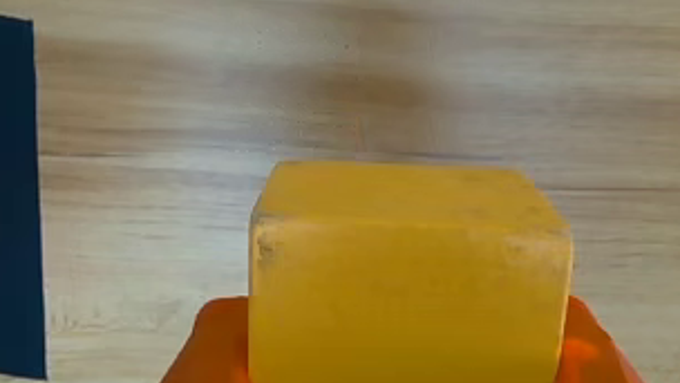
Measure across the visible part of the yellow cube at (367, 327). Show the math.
Physical span ≈ 4.2 cm
Opposite edges: (250, 324), (559, 333)
Span in the image = √((559 − 250)² + (333 − 324)²) = 309 px
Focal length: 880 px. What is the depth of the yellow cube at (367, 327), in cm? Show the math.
Distance from the camera = focal length × physical span / span in the image = 880 × 4.2 / 309 = 12.0 cm
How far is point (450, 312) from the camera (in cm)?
11.9
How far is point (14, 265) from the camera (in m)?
0.245
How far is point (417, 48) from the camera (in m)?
0.227
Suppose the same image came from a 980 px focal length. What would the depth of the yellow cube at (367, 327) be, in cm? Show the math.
Distance from the camera = focal length × physical span / span in the image = 980 × 4.2 / 309 = 13.3 cm
